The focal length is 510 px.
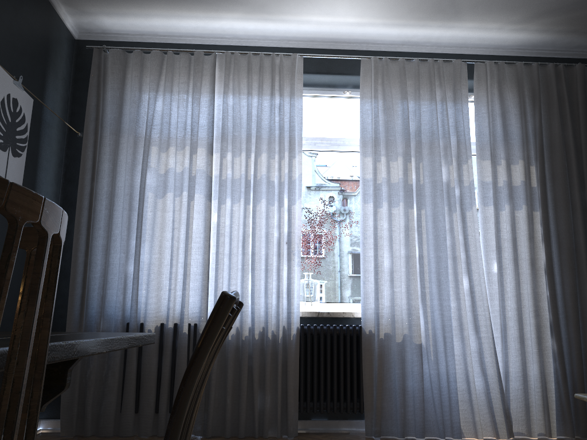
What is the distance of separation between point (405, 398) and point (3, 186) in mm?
3499

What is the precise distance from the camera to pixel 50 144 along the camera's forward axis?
11.8ft

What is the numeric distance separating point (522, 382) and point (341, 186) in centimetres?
196

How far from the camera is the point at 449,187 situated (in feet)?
12.2

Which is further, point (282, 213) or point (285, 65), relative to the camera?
point (285, 65)

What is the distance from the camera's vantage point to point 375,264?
3.60 m

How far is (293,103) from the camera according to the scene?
12.5ft

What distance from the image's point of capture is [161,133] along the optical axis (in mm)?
3739

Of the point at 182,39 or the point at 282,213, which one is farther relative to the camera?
the point at 182,39

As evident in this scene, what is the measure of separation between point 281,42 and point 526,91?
1.95 meters

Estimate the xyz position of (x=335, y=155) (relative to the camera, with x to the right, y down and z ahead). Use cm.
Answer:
(35, -60, 419)

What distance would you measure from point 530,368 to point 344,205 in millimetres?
1787

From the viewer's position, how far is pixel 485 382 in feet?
11.3

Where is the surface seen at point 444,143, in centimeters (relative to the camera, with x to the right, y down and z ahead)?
(113, -63, 381)

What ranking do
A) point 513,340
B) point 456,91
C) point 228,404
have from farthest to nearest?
point 456,91, point 513,340, point 228,404

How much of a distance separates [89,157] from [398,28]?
2523 millimetres

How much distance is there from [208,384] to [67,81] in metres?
2.51

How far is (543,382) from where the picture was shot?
3533 mm

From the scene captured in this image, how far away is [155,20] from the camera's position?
3853 mm

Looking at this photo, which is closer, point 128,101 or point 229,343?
point 229,343

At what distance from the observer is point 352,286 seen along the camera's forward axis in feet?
13.1

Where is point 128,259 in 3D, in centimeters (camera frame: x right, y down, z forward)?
(-116, 22, 359)

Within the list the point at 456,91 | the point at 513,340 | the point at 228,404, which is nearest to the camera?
the point at 228,404
